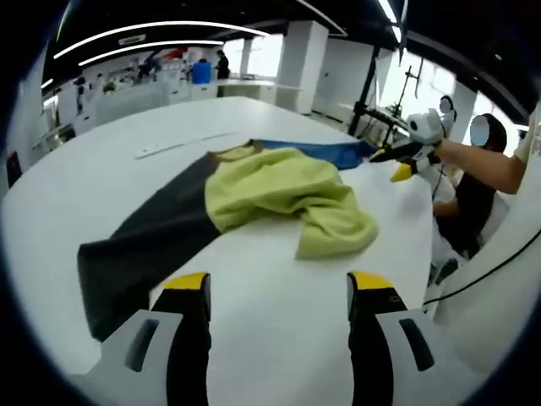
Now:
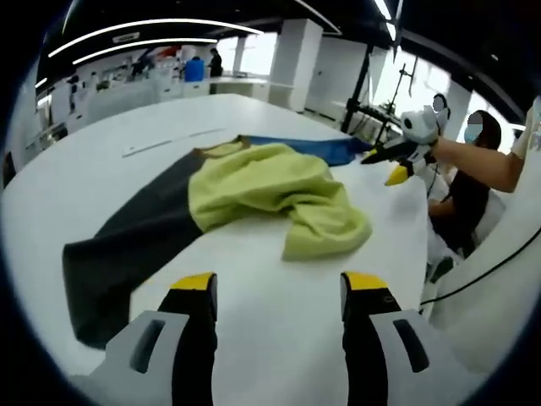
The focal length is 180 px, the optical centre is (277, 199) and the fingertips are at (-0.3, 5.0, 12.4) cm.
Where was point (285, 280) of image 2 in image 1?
[296, 279]
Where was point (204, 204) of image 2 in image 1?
[222, 206]
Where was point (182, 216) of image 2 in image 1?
[199, 219]
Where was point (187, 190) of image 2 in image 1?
[203, 193]
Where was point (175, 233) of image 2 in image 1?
[192, 235]
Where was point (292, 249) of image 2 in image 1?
[304, 248]
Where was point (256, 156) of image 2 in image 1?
[268, 160]
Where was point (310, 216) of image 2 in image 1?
[322, 218]
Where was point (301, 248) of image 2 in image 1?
[313, 248]
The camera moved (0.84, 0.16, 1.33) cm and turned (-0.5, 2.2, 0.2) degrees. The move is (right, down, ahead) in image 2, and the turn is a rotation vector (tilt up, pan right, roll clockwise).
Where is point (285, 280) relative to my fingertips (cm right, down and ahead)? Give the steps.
Same point in image 1: (296, 279)
Lens distortion: small
Corrected for the turn = (296, 279) rotated by (0.5, -2.2, -0.2) degrees = (289, 277)
Disparity in x = 289 − 285 = 4 px, too small to triangulate
Depth ≈ 17.4 cm
Right of the camera ≈ 0.8 cm
Down from the camera ≈ 8.4 cm
From the fingertips = (right, down, depth) − fingertips = (0.8, 8.4, 17.4) − (-0.3, 5.0, 12.4) = (1.1, 3.4, 5.0) cm
Is that point where the fingertips would close? no
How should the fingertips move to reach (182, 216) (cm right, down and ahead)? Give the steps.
Same point in image 1: (199, 219)
Lens distortion: small
Corrected for the turn = (199, 219) rotated by (0.5, -2.2, -0.2) degrees = (191, 218)
Disparity in x = 191 − 182 = 9 px, too small to triangulate
Depth ≈ 19.5 cm
Right of the camera ≈ -11.5 cm
Down from the camera ≈ 2.1 cm
From the fingertips = (right, down, depth) − fingertips = (-11.5, 2.1, 19.5) − (-0.3, 5.0, 12.4) = (-11.2, -2.9, 7.1) cm
Is that point where the fingertips would close? no
